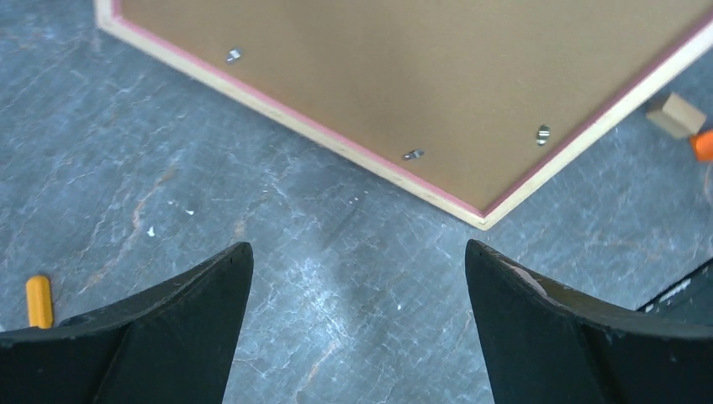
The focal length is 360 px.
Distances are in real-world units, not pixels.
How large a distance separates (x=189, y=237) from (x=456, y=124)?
308mm

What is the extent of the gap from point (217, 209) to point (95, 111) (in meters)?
0.17

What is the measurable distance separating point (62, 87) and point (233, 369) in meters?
0.36

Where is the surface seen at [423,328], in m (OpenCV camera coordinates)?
(0.070, 0.143, 0.415)

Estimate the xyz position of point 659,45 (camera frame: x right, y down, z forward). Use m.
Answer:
(0.208, -0.110, 0.252)

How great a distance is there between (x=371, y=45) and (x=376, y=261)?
0.739 feet

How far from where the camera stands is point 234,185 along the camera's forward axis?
0.41 metres

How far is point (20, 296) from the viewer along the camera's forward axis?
15.27 inches

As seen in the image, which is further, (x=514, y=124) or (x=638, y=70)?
(x=514, y=124)

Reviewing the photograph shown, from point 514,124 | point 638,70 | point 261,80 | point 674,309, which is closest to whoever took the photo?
point 638,70

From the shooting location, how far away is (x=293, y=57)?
34.2 centimetres

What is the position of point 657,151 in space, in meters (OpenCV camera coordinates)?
(0.360, -0.062, 0.438)

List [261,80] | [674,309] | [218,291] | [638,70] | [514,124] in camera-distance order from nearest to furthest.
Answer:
[218,291]
[638,70]
[514,124]
[261,80]
[674,309]

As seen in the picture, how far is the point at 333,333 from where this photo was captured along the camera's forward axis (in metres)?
0.41

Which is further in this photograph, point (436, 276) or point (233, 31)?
point (436, 276)

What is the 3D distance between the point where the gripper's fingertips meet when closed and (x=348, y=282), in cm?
27.2

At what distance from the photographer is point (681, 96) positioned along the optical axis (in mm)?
441

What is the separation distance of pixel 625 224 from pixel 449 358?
10.45 inches

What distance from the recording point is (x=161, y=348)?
8.0 centimetres

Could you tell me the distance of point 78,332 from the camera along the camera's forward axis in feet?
0.21

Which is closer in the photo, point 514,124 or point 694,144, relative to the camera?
point 514,124

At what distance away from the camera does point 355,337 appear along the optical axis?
410mm

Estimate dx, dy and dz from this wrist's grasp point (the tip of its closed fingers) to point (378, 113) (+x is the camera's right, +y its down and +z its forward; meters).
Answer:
(0.018, -0.106, 0.206)

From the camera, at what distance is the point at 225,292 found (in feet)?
0.38

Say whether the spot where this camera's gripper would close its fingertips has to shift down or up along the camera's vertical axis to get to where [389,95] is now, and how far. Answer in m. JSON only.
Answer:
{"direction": "up", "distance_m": 0.119}

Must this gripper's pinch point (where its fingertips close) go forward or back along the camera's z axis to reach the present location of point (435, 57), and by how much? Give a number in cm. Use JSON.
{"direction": "forward", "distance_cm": 15.5}

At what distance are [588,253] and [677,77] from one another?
9.60 inches
